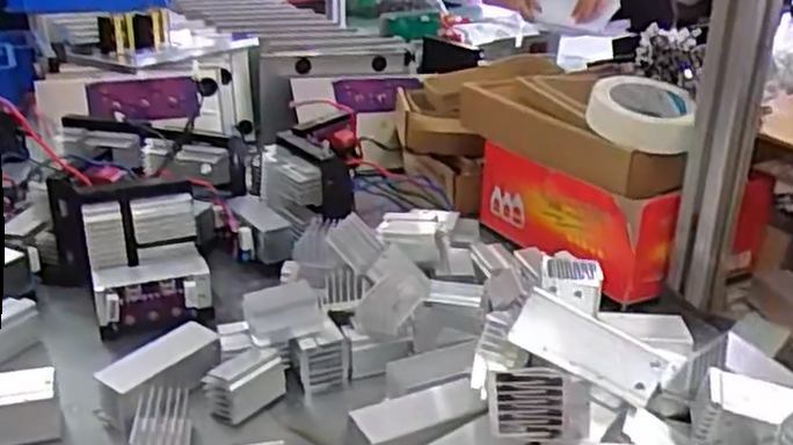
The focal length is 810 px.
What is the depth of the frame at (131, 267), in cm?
76.1
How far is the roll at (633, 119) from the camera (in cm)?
79.6
